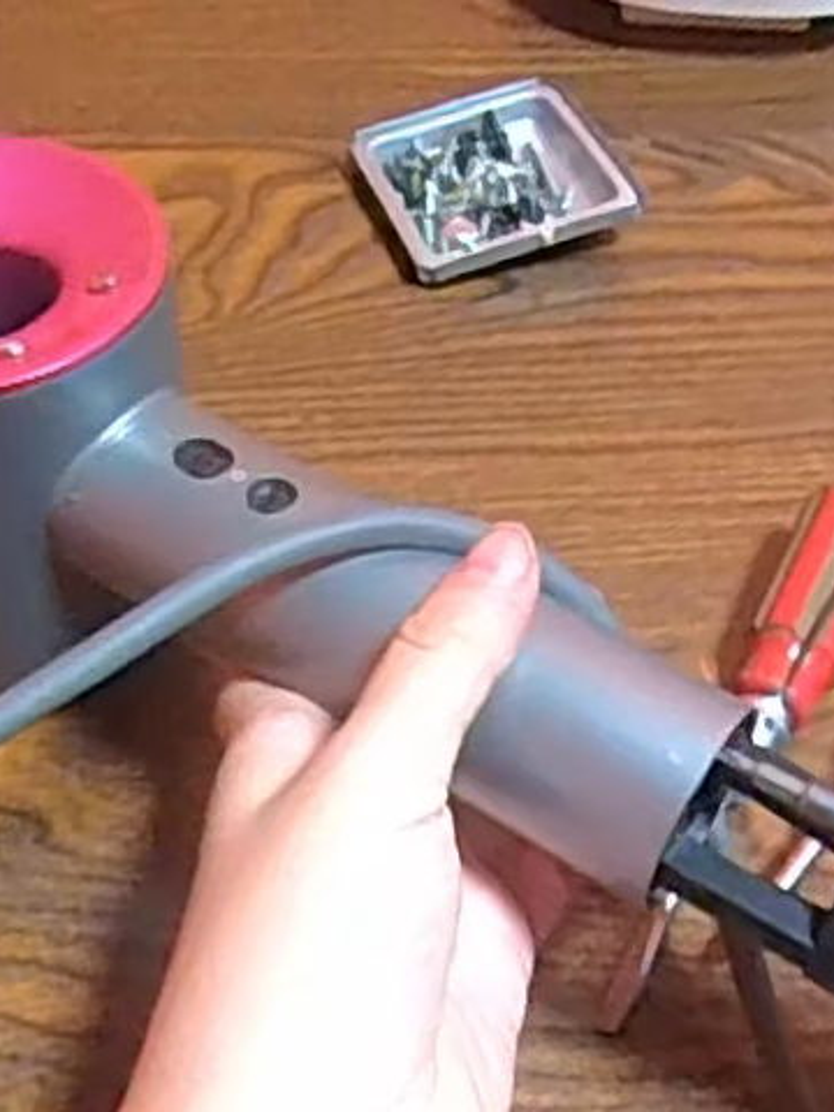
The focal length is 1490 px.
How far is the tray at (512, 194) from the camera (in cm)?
45.2
